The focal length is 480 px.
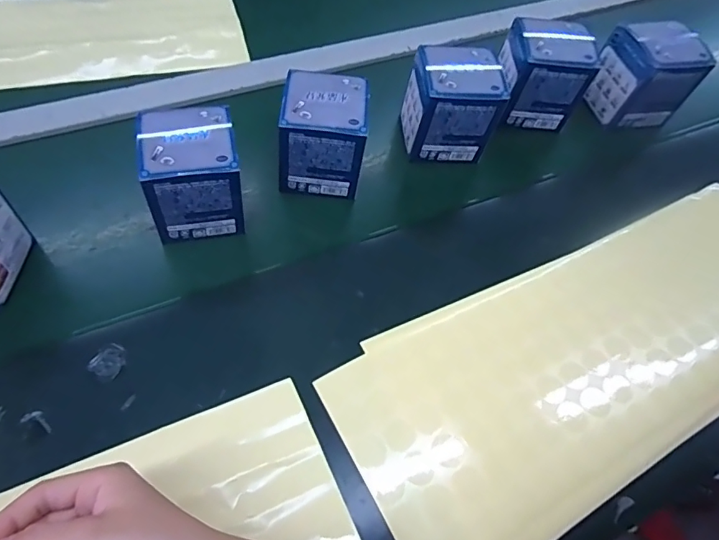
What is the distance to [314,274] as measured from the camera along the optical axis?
0.476 meters

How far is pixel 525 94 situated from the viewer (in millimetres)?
570

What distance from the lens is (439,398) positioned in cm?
40.4

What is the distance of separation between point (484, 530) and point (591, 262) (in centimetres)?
28.9

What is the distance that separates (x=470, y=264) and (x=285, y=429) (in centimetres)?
24.9

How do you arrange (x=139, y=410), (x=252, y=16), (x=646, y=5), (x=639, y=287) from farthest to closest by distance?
(x=646, y=5) > (x=252, y=16) > (x=639, y=287) > (x=139, y=410)

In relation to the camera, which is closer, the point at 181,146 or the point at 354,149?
the point at 181,146

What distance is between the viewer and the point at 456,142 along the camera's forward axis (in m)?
0.537

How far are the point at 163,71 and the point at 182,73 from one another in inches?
0.89

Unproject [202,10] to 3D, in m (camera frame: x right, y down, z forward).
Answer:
(-0.214, -0.351, 0.641)

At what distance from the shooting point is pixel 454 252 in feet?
1.666

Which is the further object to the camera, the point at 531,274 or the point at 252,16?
the point at 252,16

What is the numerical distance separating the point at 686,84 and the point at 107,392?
2.286 feet

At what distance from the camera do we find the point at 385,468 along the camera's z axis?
371 millimetres

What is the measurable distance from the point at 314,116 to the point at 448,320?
22.3 centimetres

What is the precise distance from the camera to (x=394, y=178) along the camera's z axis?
0.552 m

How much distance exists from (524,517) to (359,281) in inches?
9.29

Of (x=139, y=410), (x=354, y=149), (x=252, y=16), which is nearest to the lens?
(x=139, y=410)

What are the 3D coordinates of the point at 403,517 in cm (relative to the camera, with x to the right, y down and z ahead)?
(3.2, 18.2, 35.6)

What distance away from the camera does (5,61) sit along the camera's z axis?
1.765 ft

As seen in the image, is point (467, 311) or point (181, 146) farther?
point (467, 311)

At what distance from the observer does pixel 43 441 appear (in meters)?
0.344

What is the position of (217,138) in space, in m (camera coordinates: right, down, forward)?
(-0.121, -0.111, 0.402)
